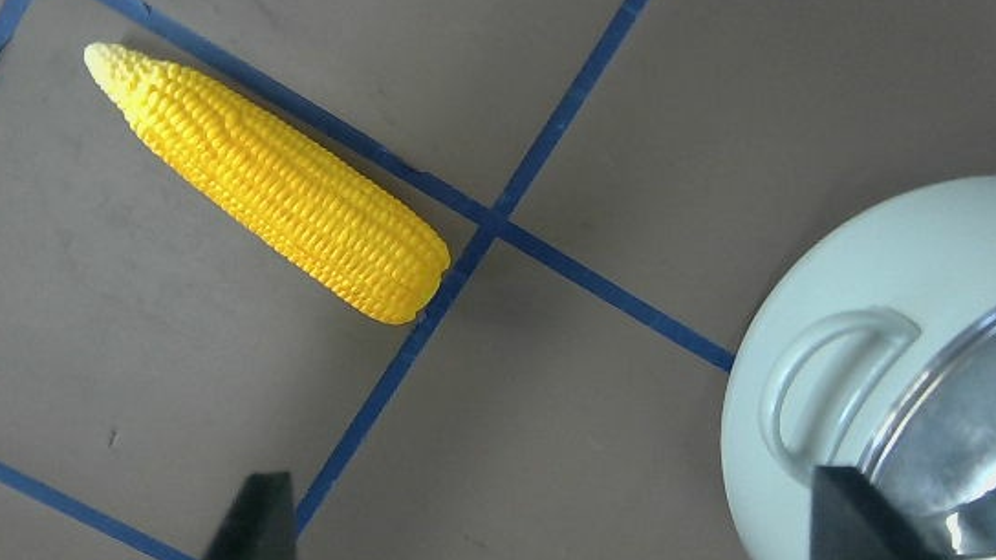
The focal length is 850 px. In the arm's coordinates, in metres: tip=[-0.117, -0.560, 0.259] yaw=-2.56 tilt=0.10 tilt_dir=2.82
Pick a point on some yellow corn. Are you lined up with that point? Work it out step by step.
Yellow corn: pixel (341, 227)
Going straight down, the gripper lands at: (470, 203)
Offset right in the image ≈ -0.059 m
Offset up in the image ≈ 0.000 m
Image right, in the arm's axes = (cos(yaw), sin(yaw)) = (cos(-2.56), sin(-2.56)) = (-0.836, -0.549)
Image up, in the arm's axes = (-sin(yaw), cos(yaw)) = (0.549, -0.836)
Move = offset right × image right + offset up × image up = -0.059 × (-0.836, -0.549) + 0.000 × (0.549, -0.836) = (0.049, 0.032) m
Target = tip + move = (-0.117, -0.560) + (0.049, 0.032) = (-0.068, -0.528) m
Distance to move = √(0.049² + 0.032²) = 0.059 m
Lined up (within 0.02 m)? 0.059 ≥ 0.02, so no
